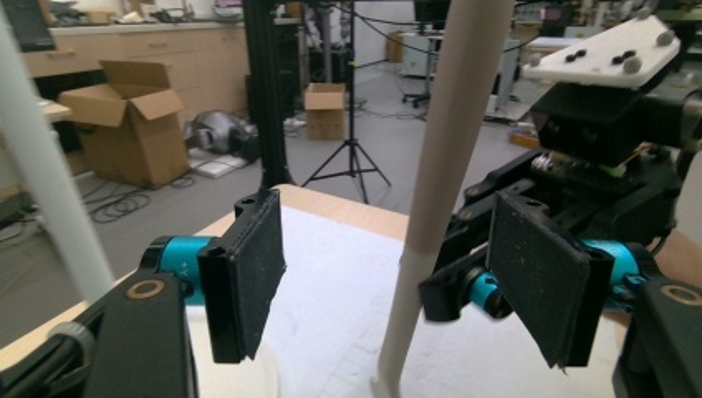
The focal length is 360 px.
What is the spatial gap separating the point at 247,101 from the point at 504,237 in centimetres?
333.1

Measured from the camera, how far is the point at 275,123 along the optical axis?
1371 mm

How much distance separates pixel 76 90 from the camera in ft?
6.470

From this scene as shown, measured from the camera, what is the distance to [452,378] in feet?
1.104

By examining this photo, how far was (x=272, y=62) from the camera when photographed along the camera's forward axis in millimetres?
1296

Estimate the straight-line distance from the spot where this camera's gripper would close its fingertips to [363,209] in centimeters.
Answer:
51.9

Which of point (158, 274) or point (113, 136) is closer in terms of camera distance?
point (158, 274)

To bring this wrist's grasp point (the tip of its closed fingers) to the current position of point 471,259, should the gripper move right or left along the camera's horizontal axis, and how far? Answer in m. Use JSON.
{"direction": "right", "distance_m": 0.042}

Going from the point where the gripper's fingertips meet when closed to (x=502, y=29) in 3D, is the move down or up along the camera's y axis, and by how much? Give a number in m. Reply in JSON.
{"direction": "up", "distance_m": 0.054}

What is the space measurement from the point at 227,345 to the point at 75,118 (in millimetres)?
2368

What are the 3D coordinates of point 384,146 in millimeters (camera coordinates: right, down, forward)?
(253, -395, 2715)

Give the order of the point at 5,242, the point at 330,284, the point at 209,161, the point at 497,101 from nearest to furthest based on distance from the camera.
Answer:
1. the point at 330,284
2. the point at 5,242
3. the point at 209,161
4. the point at 497,101

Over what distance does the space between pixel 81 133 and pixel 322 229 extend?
7.015 feet

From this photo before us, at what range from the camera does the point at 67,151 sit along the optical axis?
2.084m

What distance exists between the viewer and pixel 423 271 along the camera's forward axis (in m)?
0.148

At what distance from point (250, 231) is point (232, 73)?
10.598ft

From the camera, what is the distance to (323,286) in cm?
44.9

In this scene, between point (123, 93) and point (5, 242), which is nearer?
point (5, 242)

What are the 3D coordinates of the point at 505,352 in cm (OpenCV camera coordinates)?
(15.7, 15.5, 36.2)

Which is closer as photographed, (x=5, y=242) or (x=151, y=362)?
(x=151, y=362)

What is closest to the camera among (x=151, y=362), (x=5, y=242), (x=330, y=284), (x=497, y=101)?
(x=151, y=362)

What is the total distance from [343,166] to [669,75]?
2172 mm

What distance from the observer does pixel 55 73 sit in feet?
6.403

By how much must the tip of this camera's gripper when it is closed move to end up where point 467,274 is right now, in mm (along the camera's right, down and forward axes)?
(39, 24, 38)

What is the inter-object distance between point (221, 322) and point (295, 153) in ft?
8.390

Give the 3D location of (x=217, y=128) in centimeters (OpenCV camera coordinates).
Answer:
(-87.1, -46.1, 234.0)

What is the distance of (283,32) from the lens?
317.8 cm
